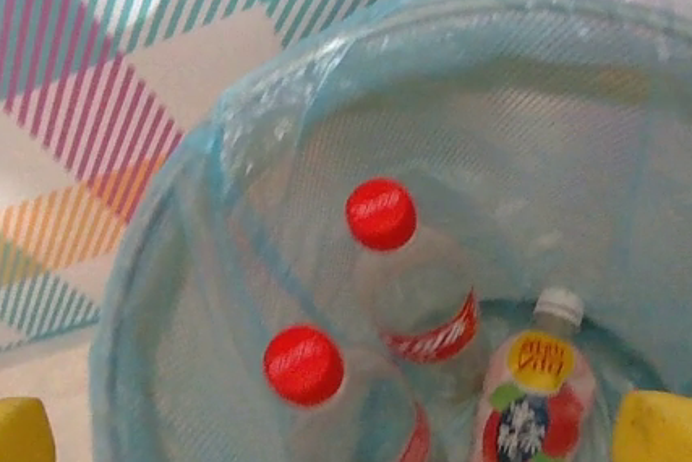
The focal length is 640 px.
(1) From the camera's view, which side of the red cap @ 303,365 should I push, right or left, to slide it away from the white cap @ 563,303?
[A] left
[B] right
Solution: [B] right
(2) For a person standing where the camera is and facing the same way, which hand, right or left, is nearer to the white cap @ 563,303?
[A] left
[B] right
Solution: [B] right
